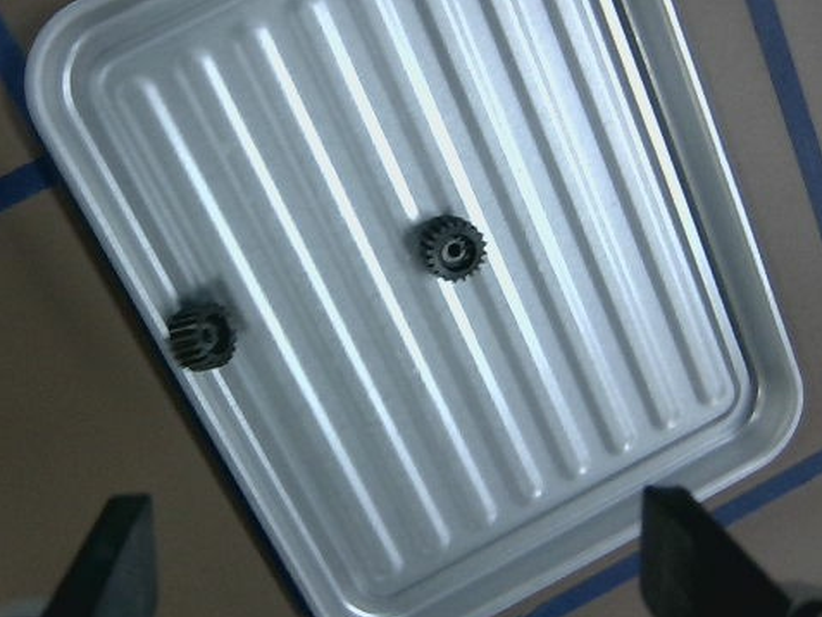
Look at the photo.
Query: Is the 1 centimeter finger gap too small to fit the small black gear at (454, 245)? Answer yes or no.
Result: Yes.
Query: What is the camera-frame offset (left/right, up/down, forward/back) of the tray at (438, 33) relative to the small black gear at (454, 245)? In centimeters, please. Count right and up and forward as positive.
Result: -0.7, 7.1, -1.0
